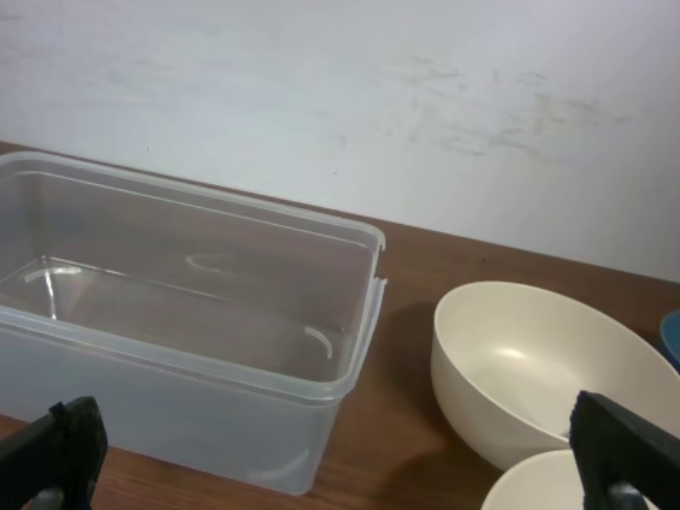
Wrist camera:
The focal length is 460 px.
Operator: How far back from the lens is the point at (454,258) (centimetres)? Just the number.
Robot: 56.6
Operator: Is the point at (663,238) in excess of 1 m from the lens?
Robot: no
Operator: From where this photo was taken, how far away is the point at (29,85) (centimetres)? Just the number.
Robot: 62.2
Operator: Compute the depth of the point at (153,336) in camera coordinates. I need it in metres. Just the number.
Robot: 0.353
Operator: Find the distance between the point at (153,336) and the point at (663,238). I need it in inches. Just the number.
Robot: 24.4
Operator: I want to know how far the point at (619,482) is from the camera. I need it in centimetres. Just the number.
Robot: 8.2
